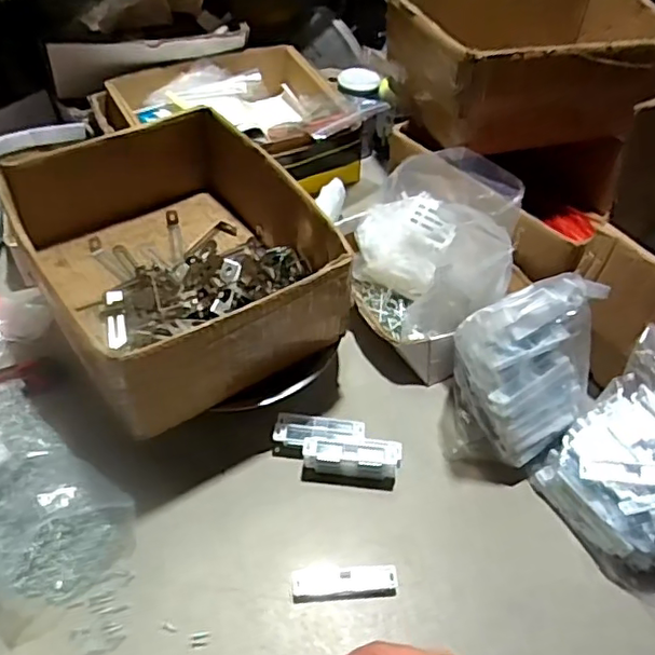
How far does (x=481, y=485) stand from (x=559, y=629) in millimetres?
147

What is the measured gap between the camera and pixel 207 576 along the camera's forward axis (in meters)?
0.570

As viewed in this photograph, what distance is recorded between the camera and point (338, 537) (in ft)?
1.988

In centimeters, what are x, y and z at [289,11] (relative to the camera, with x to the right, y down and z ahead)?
(-6.2, -52.0, 105.4)

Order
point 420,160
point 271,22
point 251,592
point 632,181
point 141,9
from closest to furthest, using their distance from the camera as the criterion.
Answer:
point 251,592
point 632,181
point 420,160
point 141,9
point 271,22

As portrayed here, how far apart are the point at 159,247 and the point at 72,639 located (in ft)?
1.372

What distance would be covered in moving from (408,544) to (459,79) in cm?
51.6

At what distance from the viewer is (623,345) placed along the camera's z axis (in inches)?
25.97

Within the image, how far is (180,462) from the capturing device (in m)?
0.949

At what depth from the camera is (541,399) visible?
61.9cm

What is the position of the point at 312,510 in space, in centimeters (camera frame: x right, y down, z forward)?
(-1.5, 18.1, 62.1)

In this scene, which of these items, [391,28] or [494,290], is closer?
[494,290]

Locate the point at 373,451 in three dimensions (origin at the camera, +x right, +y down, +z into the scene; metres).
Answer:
(0.047, 0.125, 0.631)

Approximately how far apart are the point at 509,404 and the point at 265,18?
79.4 centimetres

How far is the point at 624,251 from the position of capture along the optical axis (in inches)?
24.55

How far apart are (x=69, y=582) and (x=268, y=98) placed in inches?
29.70

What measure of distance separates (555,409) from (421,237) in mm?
253

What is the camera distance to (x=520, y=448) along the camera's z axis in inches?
24.57

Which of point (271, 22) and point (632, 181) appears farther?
point (271, 22)

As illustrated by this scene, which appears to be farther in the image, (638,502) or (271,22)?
(271,22)

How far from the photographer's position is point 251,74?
0.968 m

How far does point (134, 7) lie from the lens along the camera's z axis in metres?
0.887

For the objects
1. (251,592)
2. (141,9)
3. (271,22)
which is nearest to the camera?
(251,592)
